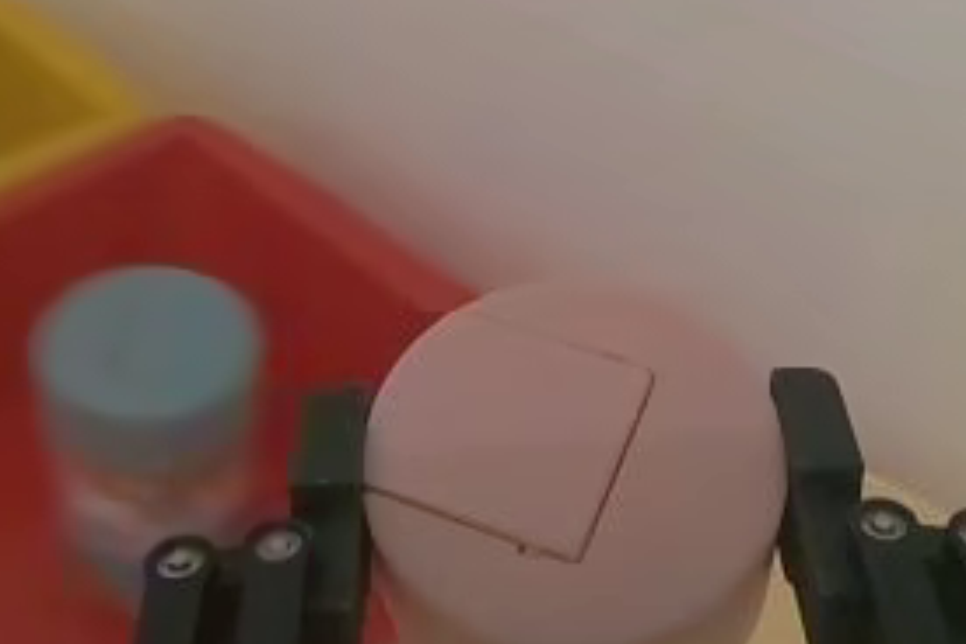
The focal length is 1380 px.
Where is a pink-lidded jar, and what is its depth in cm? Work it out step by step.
Pixel: (565, 467)
Endpoints: (369, 498), (782, 498)
Apparent size = 782 - 369 = 413 px
Real size ~ 4.8 cm
Depth = focal length * real size / apparent size = 1380 * 4.8 / 413 = 16.0 cm
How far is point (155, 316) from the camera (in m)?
0.319
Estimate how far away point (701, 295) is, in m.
0.355
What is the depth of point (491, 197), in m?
0.391
